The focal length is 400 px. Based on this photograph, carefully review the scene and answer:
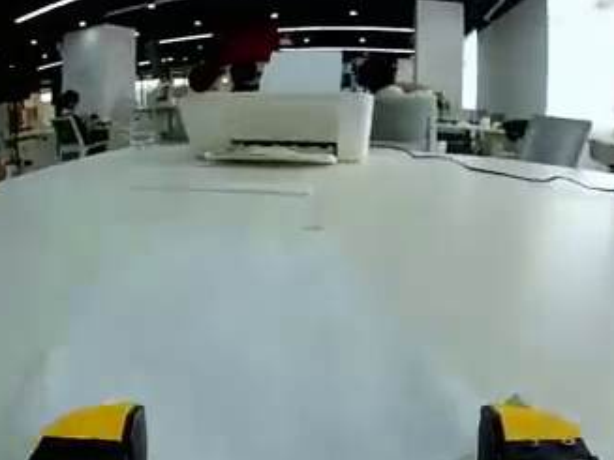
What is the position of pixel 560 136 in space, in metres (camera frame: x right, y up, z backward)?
(0.988, 0.368, -1.286)

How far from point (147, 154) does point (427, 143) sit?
1.57 meters

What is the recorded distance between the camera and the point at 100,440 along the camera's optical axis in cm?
7.8

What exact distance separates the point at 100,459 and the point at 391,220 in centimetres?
38.2

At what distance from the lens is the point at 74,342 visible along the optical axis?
7.52 inches

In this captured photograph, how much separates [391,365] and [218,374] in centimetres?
8.5

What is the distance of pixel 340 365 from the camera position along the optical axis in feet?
0.61

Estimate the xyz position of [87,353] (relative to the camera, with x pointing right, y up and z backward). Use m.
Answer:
(-0.119, -0.067, -0.183)

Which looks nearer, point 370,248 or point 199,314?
point 199,314

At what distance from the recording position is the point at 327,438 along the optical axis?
14.0 cm

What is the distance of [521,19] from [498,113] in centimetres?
146.0

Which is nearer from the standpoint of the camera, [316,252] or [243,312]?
[243,312]

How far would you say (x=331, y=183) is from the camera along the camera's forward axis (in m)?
0.60

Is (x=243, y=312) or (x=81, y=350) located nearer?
(x=81, y=350)

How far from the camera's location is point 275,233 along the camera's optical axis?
14.86 inches

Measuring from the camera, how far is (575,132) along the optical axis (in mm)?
1200

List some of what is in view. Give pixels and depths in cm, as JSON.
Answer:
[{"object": "loose sheet", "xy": [254, 374], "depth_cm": 17.9}]

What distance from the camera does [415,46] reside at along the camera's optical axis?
5.01 meters
